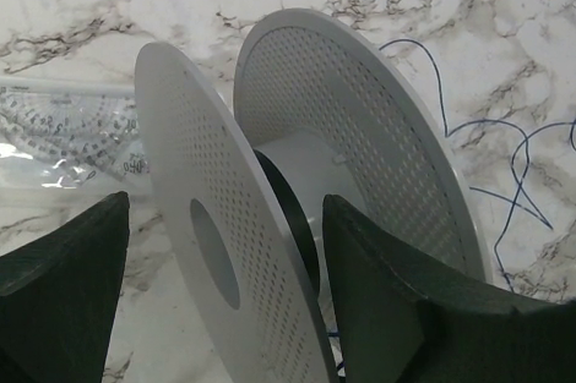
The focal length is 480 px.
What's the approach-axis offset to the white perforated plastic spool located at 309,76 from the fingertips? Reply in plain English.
For the fingertips to be even with the white perforated plastic spool located at 309,76, the arm must advance 8.4cm.
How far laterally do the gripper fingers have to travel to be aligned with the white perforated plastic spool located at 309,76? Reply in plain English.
In the left-right direction, the white perforated plastic spool located at 309,76 is displaced from the claw by 3.6cm right.
